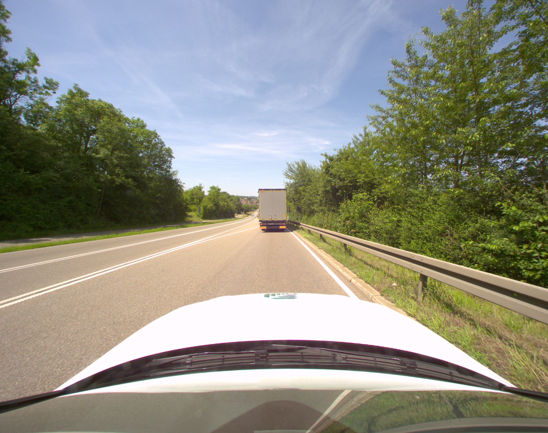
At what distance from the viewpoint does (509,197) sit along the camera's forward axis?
444 centimetres

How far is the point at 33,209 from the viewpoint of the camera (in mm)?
16913

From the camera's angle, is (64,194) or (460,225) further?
(64,194)

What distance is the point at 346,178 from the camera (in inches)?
525

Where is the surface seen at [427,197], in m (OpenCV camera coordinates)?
(4.86, -0.56, 6.66)

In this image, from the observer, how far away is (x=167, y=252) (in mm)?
8487

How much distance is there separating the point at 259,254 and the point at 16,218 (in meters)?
21.0

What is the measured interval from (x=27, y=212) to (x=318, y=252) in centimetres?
2338

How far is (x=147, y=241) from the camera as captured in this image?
1268 cm

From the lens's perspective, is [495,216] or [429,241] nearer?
[495,216]

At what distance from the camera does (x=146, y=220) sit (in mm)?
32545

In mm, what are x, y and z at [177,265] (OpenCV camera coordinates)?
(-3068, 1520, 6279)

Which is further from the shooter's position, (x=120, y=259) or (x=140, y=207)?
(x=140, y=207)

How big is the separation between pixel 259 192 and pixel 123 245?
35.4 ft

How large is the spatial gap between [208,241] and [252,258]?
5987mm

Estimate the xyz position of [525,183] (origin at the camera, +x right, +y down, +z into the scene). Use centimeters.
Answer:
(534, -67, 441)

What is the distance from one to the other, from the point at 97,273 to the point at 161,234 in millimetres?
13227

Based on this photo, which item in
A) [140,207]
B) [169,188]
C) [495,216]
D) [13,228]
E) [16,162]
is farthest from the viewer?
[169,188]

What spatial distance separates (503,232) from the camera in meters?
4.94

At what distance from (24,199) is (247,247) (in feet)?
67.3

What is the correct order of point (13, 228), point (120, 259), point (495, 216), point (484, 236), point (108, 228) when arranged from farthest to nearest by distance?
point (108, 228) → point (13, 228) → point (120, 259) → point (495, 216) → point (484, 236)

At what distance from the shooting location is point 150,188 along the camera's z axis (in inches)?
1339

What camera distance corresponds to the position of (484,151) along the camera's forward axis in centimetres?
492
